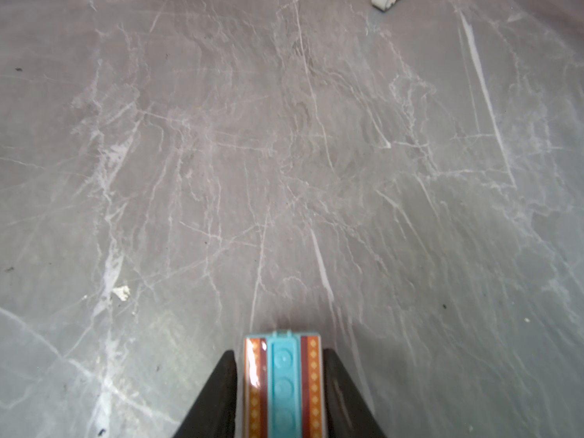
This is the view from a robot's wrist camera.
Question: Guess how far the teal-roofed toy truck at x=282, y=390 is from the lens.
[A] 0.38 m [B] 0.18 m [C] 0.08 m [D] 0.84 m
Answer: [C] 0.08 m

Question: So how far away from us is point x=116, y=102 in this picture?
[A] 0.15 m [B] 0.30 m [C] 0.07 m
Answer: [A] 0.15 m

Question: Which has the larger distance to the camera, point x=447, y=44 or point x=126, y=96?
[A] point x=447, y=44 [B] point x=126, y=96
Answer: [A] point x=447, y=44

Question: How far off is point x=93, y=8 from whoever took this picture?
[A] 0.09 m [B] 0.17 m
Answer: [B] 0.17 m

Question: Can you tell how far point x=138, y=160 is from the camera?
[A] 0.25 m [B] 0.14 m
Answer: [B] 0.14 m

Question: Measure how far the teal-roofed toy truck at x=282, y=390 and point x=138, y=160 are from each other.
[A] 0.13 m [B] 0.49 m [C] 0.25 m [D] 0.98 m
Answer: [A] 0.13 m

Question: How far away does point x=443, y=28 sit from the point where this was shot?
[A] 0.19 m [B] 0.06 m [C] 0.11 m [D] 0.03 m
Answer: [A] 0.19 m

